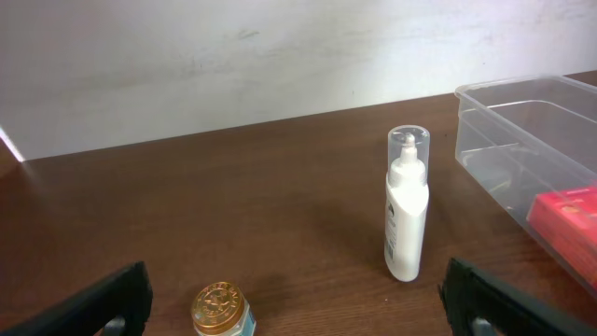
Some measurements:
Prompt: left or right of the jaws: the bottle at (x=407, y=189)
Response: right

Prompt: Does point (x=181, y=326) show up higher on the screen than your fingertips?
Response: no

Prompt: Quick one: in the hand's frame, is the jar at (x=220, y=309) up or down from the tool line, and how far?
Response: down by 11.7cm

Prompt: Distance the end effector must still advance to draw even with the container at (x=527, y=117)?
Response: approximately 32.4cm

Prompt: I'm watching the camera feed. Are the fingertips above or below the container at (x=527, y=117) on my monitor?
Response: below

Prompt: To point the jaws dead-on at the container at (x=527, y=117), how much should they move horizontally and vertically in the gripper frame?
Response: right by 30.8cm, down by 4.3cm

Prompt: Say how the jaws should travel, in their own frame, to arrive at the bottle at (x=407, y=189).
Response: right by 8.1cm, down by 4.1cm, forward by 12.5cm

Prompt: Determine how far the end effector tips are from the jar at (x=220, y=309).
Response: approximately 15.3cm

